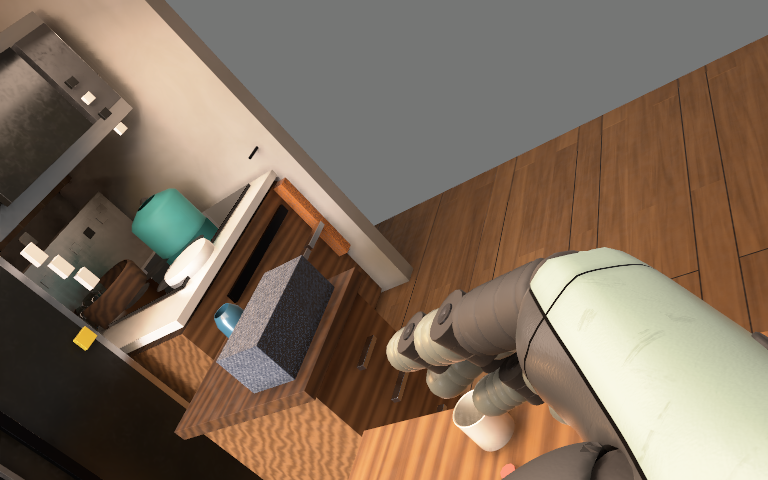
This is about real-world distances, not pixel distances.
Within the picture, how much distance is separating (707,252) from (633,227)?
0.39 m

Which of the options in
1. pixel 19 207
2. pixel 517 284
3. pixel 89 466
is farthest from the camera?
pixel 19 207

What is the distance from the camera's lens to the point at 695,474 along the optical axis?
0.08m

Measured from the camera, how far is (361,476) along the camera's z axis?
152.0cm

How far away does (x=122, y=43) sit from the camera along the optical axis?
304.5 centimetres

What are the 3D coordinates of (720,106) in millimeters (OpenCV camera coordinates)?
(1438, -571, 2894)

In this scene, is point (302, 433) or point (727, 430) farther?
point (302, 433)

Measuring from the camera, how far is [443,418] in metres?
1.48

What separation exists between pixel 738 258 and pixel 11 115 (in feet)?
8.96

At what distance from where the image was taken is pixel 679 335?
0.330 feet

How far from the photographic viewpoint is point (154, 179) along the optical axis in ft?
11.75

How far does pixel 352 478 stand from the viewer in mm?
1536

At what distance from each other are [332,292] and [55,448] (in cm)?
108.9

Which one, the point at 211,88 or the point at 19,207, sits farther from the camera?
the point at 211,88

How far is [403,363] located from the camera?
0.699ft

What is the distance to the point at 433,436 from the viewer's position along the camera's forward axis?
145.6cm

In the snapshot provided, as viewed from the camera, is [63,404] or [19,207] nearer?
[63,404]

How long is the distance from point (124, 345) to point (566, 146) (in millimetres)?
2337

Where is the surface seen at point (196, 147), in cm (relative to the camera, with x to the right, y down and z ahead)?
(-92.8, -45.8, 335.1)

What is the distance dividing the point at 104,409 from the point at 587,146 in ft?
8.16

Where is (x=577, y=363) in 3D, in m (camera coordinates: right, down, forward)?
(0.031, 0.020, 0.110)

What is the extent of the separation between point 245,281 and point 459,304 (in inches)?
112.33

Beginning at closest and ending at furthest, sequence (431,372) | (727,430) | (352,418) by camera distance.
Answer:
(727,430) → (431,372) → (352,418)
